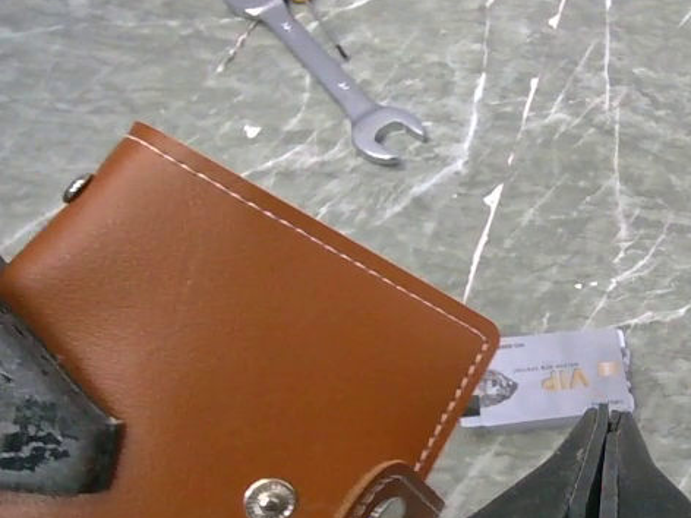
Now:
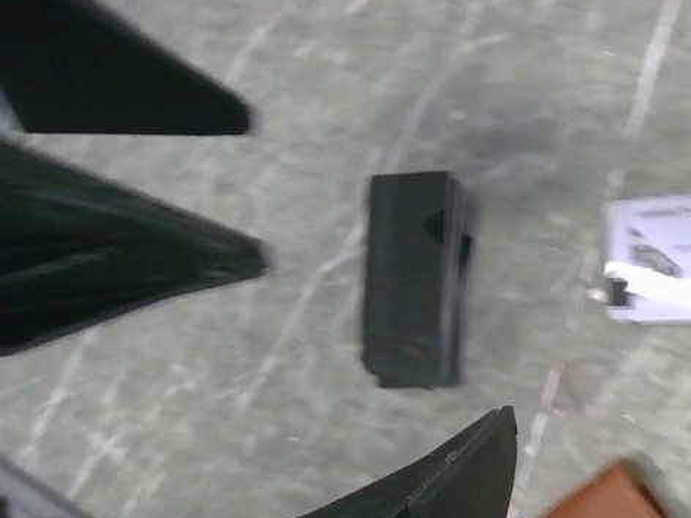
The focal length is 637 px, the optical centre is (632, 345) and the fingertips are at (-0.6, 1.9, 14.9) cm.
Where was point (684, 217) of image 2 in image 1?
[516, 349]
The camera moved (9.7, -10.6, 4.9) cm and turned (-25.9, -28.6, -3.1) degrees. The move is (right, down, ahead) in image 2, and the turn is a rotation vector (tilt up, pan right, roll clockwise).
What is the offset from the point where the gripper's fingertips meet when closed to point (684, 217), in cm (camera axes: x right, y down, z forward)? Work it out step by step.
Match in image 1: (516, 349)
Lens distortion: small
Corrected for the turn = (516, 349) rotated by (25.9, 28.6, 3.1) degrees = (863, 30)
Shift in y = 30 - 217 = -187 px
Pixels from centre = 30 - 345 = -315 px
Depth = (focal length · move down - pixels from centre · move ahead) / shift = (637 · (-10.6) - (-315) · 4.9) / (-187) = (-6752.2 - (-1543.5)) / (-187) = -5208.7 / (-187) = 27.9 cm
Right of the camera = (x - centre x) · depth / focal length = (684 - 632) · 27.9 / 637 = 2.3 cm
Down from the camera = (y - centre y) · depth / focal length = (217 - 345) · 27.9 / 637 = -5.6 cm
From the fingertips = (right, down, depth) - fingertips = (2.3, -5.6, 27.9) - (-0.6, 1.9, 14.9) = (2.9, -7.5, 13.0) cm
Between the fingers? no
